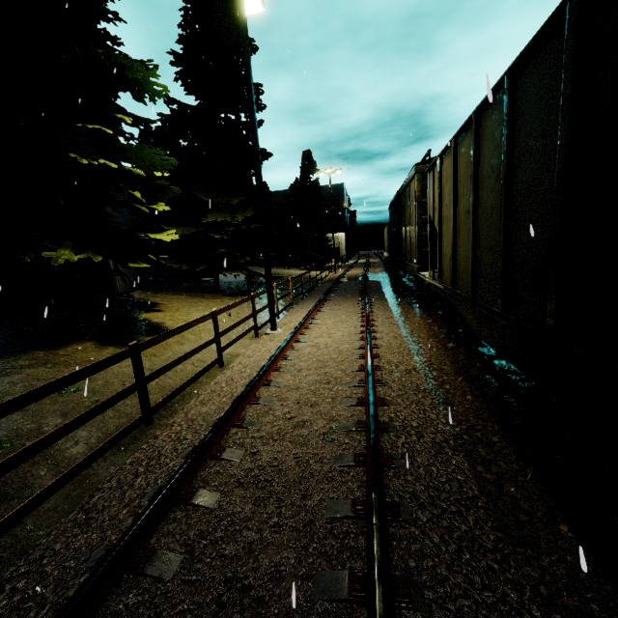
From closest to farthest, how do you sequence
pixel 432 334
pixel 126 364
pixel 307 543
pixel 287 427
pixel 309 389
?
pixel 307 543
pixel 287 427
pixel 309 389
pixel 126 364
pixel 432 334

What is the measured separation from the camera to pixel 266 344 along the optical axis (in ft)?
28.7

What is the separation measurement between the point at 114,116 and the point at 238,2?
4572 millimetres

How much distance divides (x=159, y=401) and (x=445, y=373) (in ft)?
17.1

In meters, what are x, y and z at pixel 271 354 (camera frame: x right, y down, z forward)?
(-0.91, 1.13, 7.60)

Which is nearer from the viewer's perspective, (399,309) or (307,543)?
(307,543)

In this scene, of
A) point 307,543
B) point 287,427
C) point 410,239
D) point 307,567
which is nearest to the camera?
point 307,567

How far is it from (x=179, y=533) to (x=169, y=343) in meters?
5.87

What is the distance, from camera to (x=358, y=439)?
4.00m

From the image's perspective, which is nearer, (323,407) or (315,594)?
(315,594)

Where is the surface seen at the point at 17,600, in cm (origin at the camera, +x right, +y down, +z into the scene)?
(-228, 228, 242)

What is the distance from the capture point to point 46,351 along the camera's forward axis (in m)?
6.61

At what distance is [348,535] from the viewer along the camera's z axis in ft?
8.82

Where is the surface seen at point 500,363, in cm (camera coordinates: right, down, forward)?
(378, 108, 610)

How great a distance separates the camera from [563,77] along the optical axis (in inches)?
102

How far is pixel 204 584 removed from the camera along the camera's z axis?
2385mm

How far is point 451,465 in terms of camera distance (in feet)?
11.5

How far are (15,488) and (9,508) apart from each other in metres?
0.24

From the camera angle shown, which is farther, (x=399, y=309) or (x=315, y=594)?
(x=399, y=309)

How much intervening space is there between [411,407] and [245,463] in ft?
8.45

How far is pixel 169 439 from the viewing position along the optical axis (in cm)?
445

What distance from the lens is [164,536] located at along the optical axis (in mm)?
2816

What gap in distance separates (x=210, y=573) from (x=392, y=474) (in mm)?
1927
